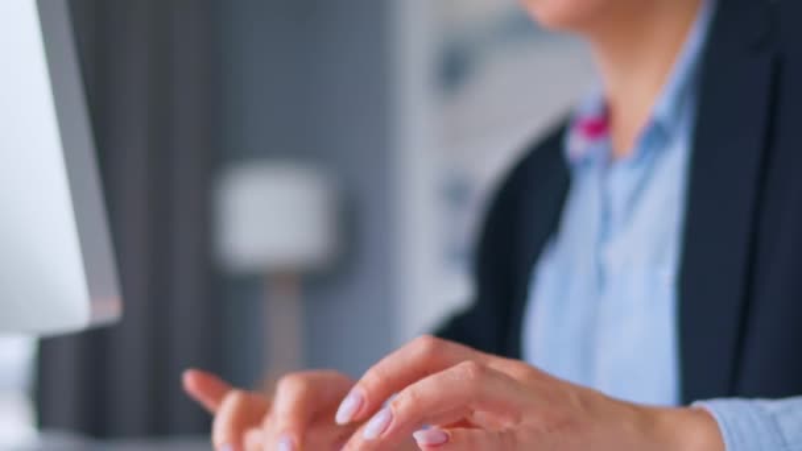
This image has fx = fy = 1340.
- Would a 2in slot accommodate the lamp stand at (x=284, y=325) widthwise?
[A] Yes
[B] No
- B
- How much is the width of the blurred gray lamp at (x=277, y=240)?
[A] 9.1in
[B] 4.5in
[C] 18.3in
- A
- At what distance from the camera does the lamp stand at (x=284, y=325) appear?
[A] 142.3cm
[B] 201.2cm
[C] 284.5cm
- C
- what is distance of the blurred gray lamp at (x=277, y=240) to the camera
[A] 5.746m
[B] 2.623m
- B
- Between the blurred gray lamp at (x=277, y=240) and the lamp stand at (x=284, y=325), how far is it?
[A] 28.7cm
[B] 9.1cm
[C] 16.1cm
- A
